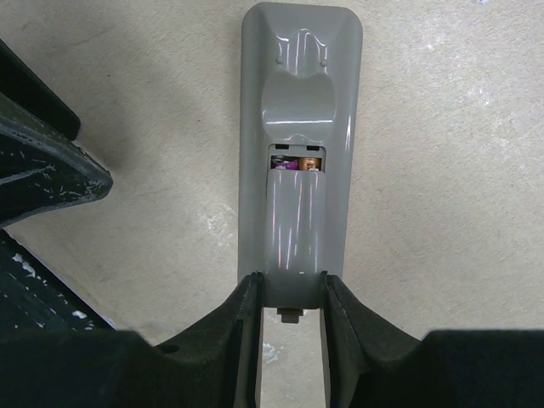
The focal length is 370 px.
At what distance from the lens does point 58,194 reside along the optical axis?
136mm

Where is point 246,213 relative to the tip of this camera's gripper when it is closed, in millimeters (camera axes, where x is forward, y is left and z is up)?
(13, 19, 24)

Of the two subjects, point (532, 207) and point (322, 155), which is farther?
point (532, 207)

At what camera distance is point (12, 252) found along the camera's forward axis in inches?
7.47

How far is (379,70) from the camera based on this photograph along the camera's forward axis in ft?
0.536

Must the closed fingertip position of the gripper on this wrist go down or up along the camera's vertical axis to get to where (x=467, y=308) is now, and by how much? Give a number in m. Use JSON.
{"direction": "down", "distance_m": 0.027}

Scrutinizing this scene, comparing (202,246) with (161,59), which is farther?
(202,246)

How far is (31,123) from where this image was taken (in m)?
0.108

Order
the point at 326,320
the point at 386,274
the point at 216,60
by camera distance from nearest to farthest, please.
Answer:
the point at 326,320 → the point at 216,60 → the point at 386,274

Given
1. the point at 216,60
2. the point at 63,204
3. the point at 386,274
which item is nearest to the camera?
the point at 63,204

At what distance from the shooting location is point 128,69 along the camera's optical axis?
0.552 ft

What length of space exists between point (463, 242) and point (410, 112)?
2.82 inches

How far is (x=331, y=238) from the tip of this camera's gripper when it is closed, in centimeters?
2.5

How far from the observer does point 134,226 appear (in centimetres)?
18.6

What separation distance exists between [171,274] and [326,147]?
103 mm

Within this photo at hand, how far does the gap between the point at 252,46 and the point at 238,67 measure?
0.067ft

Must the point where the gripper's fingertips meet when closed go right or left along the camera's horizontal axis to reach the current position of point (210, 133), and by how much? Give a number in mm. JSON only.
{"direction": "left", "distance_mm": 37}

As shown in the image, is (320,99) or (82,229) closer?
(320,99)

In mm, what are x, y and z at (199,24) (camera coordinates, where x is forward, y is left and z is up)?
(163, 31, 78)

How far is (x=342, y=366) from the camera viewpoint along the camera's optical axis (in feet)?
0.261

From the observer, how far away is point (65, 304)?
0.639 feet

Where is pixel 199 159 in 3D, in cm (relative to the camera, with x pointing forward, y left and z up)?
(17.6, 3.4, 2.1)

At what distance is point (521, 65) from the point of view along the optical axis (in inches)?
6.28

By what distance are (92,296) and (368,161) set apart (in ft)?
0.512

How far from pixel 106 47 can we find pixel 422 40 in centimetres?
13.9

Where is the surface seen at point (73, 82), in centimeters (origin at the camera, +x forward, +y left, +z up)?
(17.1, 8.8, 5.4)

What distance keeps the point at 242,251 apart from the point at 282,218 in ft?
0.097
